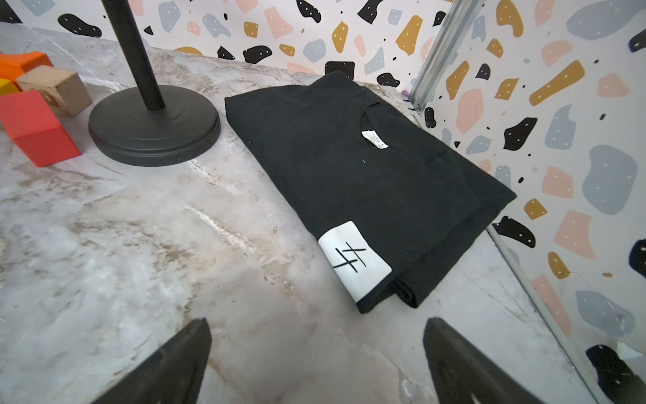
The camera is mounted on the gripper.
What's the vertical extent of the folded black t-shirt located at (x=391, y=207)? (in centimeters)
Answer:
2.6 centimeters
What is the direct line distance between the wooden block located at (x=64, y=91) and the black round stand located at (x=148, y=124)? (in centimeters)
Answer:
8.4 centimeters
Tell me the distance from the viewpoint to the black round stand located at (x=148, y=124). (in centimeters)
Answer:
20.9 centimeters
